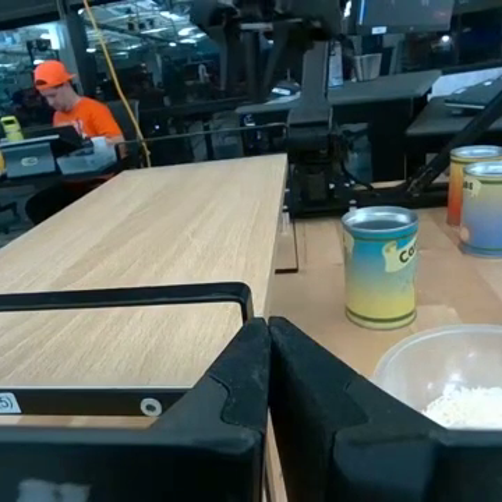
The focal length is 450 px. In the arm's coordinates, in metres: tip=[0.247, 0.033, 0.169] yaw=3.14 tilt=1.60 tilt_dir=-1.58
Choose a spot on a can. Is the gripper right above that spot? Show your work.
Can: at (382, 225)
Spot straight below the gripper: (273, 446)
Offset right in the picture ≈ 0.127 m
Offset up in the picture ≈ 0.292 m
Picture right, in the arm's axes = (cos(yaw), sin(yaw)) = (cos(3.14), sin(3.14)) = (-1.000, 0.002)
Picture up, in the arm's axes = (-sin(yaw), cos(yaw)) = (-0.002, -1.000)
Move = offset right × picture right + offset up × picture up = 0.127 × (-1.000, 0.002) + 0.292 × (-0.002, -1.000) = (-0.128, -0.292) m
Goal = tip + move = (0.247, 0.033) + (-0.128, -0.292) = (0.119, -0.259) m
Length of the move = √((-0.128)² + (-0.292)²) = 0.319 m
Lined up (within 0.02 m)? 0.319 ≥ 0.02, so no
